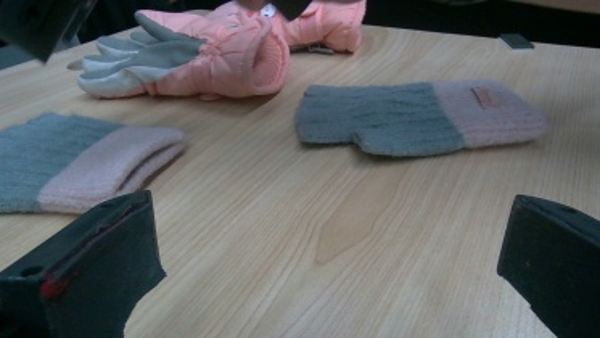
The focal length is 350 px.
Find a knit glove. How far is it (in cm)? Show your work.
Location: (415, 119)
Edge pixels: (296, 123), (540, 114)
Size in pixels = sqrt((540 - 296)^2 + (123 - 114)^2) = 244 px
Real size ≈ 16.0 cm
Distance = focal length * real size / size in pixels = 350 * 16.0 / 244 = 23.0 cm
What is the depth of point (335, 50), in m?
0.382
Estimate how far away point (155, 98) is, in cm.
31.8
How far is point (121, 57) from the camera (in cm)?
33.8
